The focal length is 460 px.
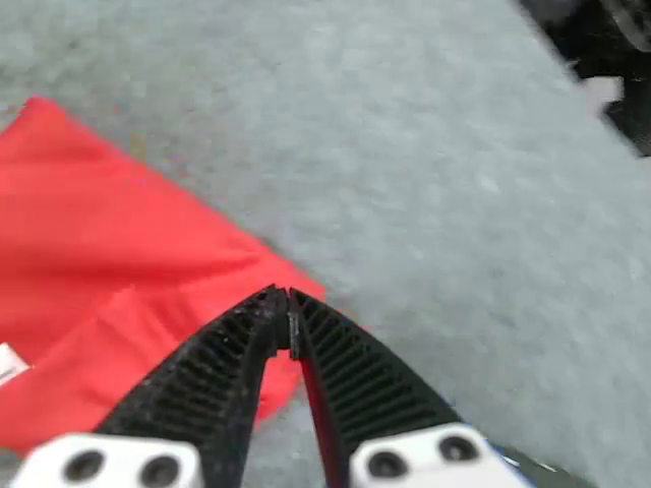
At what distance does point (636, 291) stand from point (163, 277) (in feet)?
1.03

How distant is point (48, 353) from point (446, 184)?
229mm

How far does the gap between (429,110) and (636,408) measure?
0.25m

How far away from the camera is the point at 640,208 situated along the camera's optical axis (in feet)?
1.07

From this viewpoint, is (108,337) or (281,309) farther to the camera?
(108,337)

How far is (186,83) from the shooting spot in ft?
0.78

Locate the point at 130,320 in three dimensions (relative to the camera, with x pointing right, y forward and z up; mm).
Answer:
(-90, 221, -40)

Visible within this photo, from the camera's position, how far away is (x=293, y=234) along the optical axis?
251 millimetres

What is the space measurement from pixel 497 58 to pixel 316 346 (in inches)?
10.21

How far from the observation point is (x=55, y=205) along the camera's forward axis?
20.7 centimetres

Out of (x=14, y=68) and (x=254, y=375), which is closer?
(x=254, y=375)

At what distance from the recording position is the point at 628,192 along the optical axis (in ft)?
1.06

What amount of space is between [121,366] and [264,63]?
17.0cm

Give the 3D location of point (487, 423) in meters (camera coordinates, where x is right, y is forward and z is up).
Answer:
(0.103, 0.285, -0.114)

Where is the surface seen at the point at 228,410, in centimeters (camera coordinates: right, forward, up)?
(-1.7, 8.8, -3.3)

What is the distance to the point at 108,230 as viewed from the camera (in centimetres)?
21.4

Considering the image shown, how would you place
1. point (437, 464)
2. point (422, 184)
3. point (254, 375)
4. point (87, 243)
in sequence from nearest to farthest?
point (437, 464)
point (254, 375)
point (87, 243)
point (422, 184)

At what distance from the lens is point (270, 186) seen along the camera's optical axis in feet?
0.81

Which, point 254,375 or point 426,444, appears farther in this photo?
point 254,375

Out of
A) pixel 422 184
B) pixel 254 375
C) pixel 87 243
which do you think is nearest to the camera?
pixel 254 375

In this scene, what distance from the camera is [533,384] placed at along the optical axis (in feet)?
0.97

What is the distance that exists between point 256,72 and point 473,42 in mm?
142

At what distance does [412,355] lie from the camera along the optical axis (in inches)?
10.67
